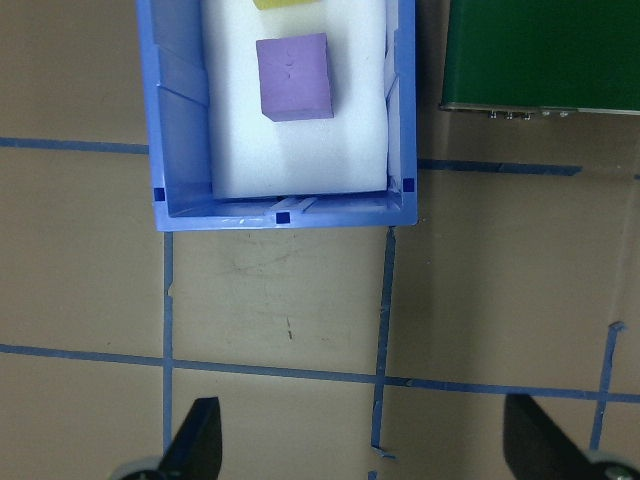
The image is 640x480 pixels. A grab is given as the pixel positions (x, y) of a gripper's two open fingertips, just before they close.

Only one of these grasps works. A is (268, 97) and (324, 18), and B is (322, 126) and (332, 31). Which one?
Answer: B

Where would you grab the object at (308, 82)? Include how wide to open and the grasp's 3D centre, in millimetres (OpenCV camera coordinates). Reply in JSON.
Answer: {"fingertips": [[254, 85], [342, 78]], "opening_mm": 80, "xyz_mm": [-23, -142, 413]}

